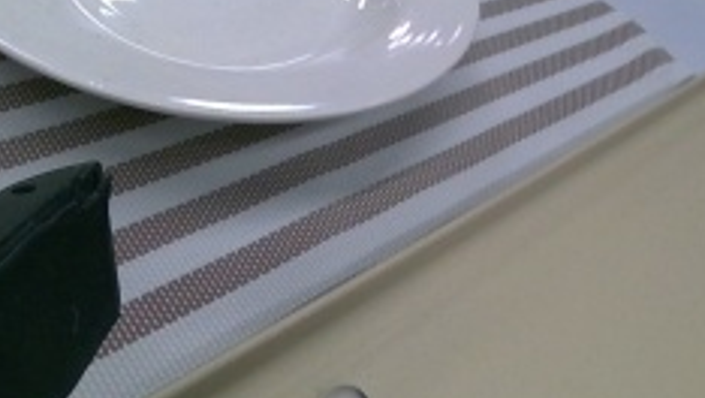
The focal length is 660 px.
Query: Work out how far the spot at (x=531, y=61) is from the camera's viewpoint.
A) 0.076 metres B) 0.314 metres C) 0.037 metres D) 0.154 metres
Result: B) 0.314 metres
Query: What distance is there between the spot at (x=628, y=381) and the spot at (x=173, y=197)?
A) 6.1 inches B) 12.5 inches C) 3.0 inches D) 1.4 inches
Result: A) 6.1 inches
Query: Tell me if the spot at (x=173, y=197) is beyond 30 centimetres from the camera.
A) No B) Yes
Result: A) No
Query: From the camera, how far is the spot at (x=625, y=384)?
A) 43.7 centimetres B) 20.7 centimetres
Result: B) 20.7 centimetres
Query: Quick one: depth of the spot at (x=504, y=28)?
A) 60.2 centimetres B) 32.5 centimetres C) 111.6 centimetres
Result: B) 32.5 centimetres
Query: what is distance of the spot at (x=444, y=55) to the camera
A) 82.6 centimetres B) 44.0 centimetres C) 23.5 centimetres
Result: C) 23.5 centimetres
